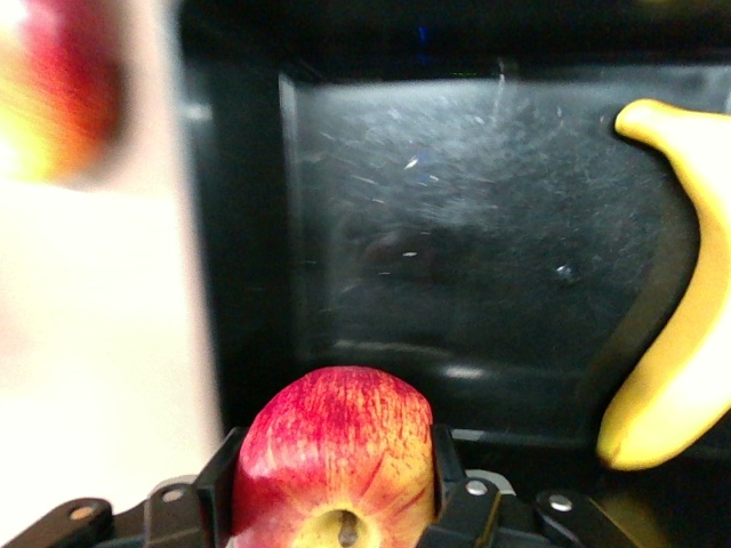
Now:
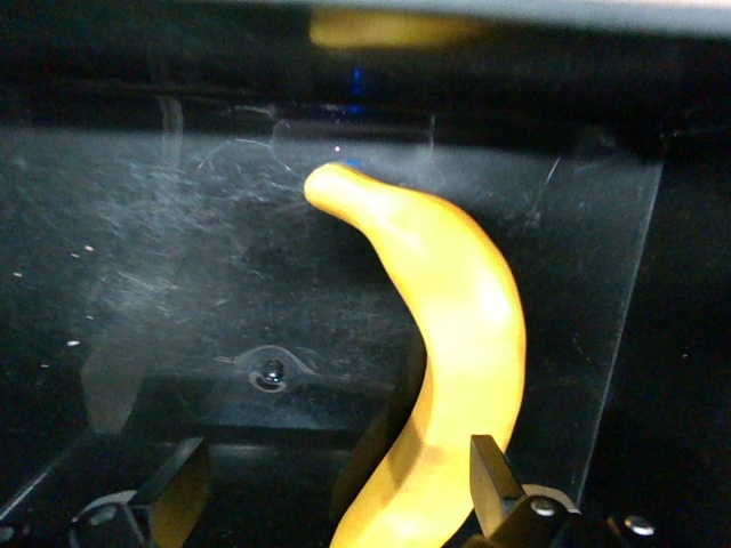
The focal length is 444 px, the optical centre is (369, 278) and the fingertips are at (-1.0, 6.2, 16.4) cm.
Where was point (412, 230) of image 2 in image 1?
[716, 144]
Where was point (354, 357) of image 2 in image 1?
[631, 262]
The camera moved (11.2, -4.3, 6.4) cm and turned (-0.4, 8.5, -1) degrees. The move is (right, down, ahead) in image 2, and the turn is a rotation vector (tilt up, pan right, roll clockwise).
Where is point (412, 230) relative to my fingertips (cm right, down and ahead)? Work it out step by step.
In image 1: (716, 144)
Lens distortion: small
Corrected for the turn = (716, 144) rotated by (0.4, -8.5, 1) degrees = (623, 159)
Shift in x = 623 - 412 = 211 px
Pixels from centre = 623 - 369 = 254 px
Depth = (focal length * move right - pixels from centre * move ahead) / shift = (444 * 11.2 - 254 * 6.4) / 211 = (4972.8 - 1625.6) / 211 = 3347.2 / 211 = 15.9 cm
Right of the camera = (x - centre x) * depth / focal length = (412 - 369) * 15.9 / 444 = 1.5 cm
Down from the camera = (y - centre y) * depth / focal length = (230 - 278) * 15.9 / 444 = -1.7 cm
From the fingertips = (right, down, depth) - fingertips = (1.5, -1.7, 15.9) - (-1.0, 6.2, 16.4) = (2.5, -7.9, -0.5) cm
Between the fingers? no
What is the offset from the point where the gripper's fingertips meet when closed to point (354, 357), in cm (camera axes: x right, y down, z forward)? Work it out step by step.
In image 1: (631, 262)
Lens distortion: small
Corrected for the turn = (631, 262) rotated by (0.4, -8.5, 1) degrees = (549, 264)
Shift in x = 549 - 354 = 195 px
Pixels from centre = 549 - 369 = 180 px
Depth = (focal length * move right - pixels from centre * move ahead) / shift = (444 * 11.2 - 180 * 6.4) / 195 = (4972.8 - 1152) / 195 = 3820.8 / 195 = 19.6 cm
Right of the camera = (x - centre x) * depth / focal length = (354 - 369) * 19.6 / 444 = -0.7 cm
Down from the camera = (y - centre y) * depth / focal length = (357 - 278) * 19.6 / 444 = 3.5 cm
From the fingertips = (right, down, depth) - fingertips = (-0.7, 3.5, 19.6) - (-1.0, 6.2, 16.4) = (0.3, -2.7, 3.2) cm
Between the fingers? no
